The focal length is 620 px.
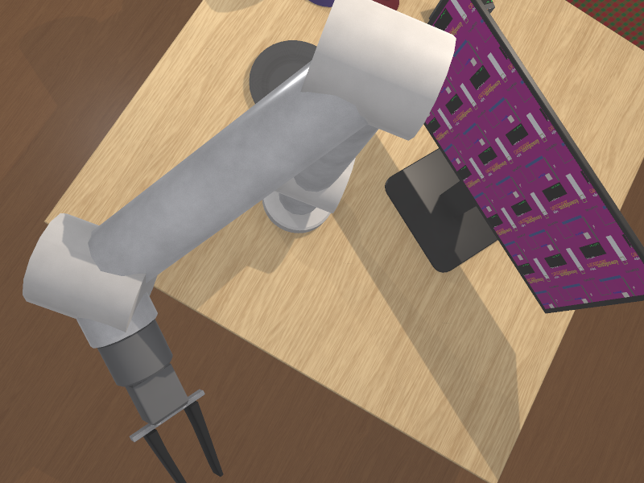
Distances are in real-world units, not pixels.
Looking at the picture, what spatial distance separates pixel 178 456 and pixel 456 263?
43.04 inches

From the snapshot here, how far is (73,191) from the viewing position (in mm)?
1134

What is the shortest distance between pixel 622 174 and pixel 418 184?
46.4 cm

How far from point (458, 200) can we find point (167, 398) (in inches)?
27.32

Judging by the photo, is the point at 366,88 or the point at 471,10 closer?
the point at 366,88

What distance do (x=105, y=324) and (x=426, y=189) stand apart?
75.1cm

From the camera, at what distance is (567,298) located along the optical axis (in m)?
1.018

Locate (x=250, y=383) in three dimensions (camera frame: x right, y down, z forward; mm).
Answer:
(-218, 435, 1912)

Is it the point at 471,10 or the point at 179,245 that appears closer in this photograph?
the point at 179,245

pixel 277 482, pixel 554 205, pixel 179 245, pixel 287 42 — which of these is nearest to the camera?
pixel 179 245

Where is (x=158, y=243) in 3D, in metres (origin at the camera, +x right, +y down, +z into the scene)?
(-0.164, 0.002, 0.629)

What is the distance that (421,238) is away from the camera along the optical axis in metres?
1.223

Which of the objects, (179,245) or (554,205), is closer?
(179,245)

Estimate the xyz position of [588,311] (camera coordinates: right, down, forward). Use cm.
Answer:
(91.8, 24.0, 215.0)

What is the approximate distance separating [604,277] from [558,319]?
37.0cm

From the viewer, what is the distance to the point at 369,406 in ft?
3.794

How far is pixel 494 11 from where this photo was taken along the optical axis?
1.357 meters

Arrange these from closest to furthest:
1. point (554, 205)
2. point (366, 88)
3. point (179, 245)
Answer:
1. point (366, 88)
2. point (179, 245)
3. point (554, 205)

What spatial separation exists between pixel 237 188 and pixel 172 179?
70 millimetres

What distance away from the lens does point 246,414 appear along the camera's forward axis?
1893mm

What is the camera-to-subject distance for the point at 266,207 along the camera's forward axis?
1.158 metres

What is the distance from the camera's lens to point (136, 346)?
68.0 centimetres

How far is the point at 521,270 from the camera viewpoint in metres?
1.100
